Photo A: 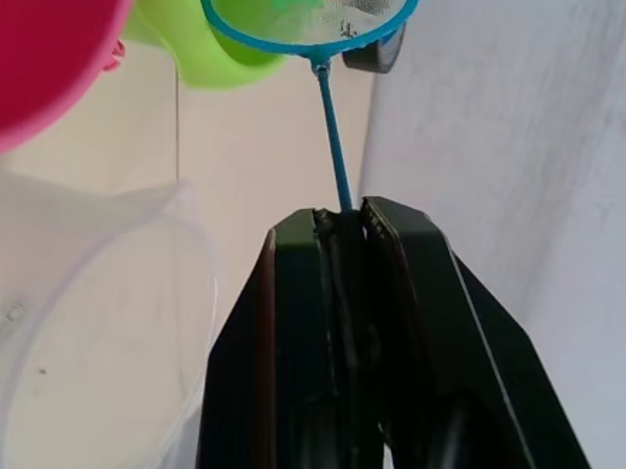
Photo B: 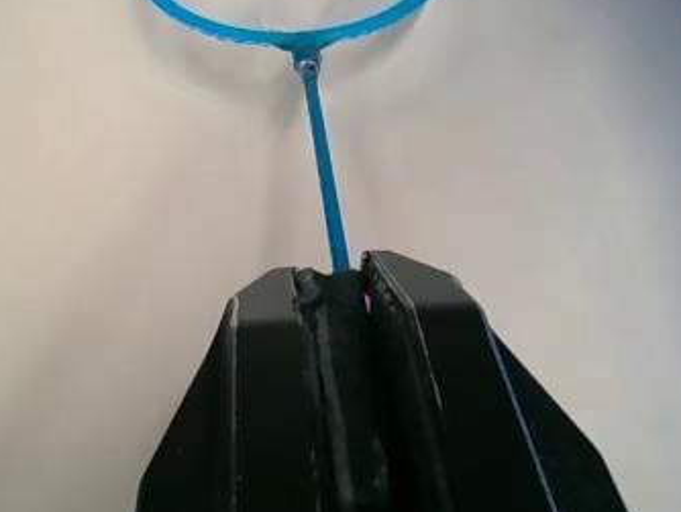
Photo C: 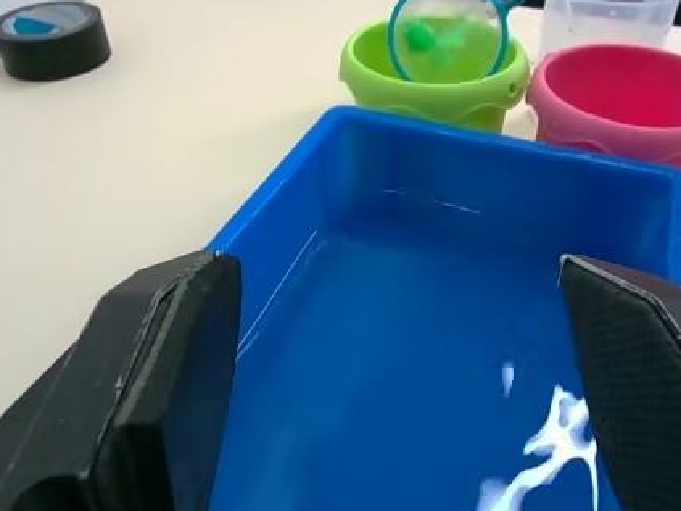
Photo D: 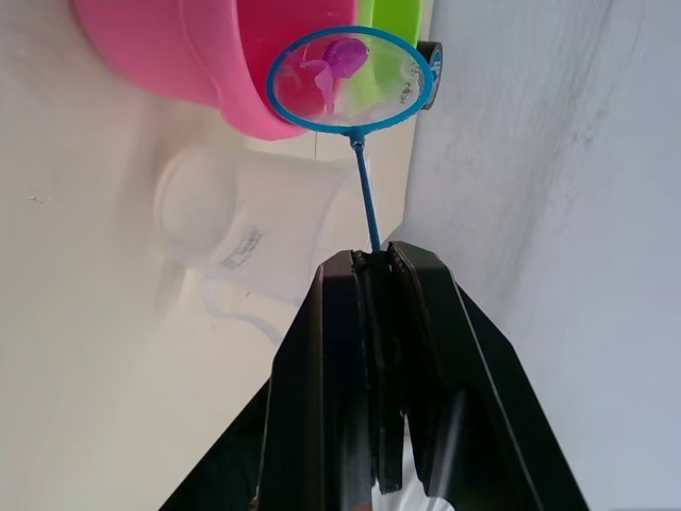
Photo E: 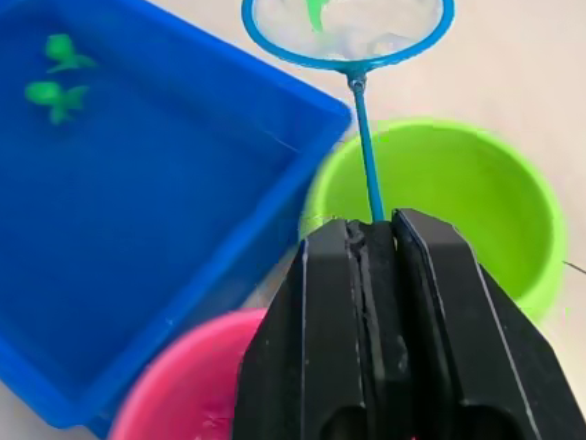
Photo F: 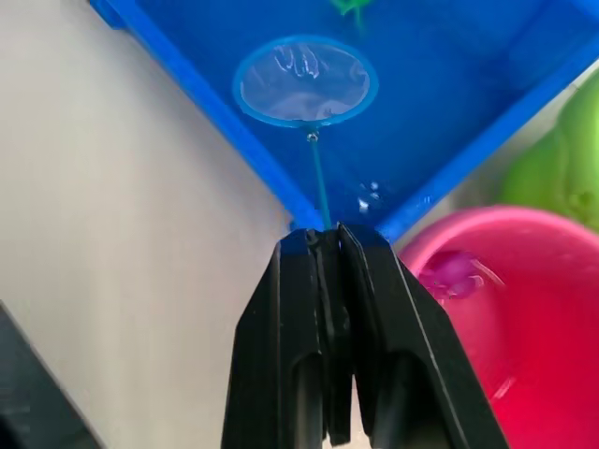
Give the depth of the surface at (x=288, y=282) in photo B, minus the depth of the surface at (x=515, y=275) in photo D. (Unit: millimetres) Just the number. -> -633
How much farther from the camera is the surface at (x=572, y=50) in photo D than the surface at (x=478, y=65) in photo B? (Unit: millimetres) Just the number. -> 387
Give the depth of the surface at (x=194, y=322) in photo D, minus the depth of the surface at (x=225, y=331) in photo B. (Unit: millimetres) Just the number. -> 189
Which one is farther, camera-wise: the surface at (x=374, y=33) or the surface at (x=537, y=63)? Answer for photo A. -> surface at (x=537, y=63)
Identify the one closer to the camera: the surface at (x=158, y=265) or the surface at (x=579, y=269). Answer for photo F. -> surface at (x=579, y=269)
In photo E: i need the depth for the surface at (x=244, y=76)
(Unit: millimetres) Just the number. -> 314
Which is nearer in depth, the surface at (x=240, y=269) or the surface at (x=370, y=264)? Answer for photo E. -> surface at (x=370, y=264)
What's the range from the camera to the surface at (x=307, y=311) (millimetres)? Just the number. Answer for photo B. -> 78
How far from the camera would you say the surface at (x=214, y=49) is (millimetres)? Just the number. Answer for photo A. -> 181
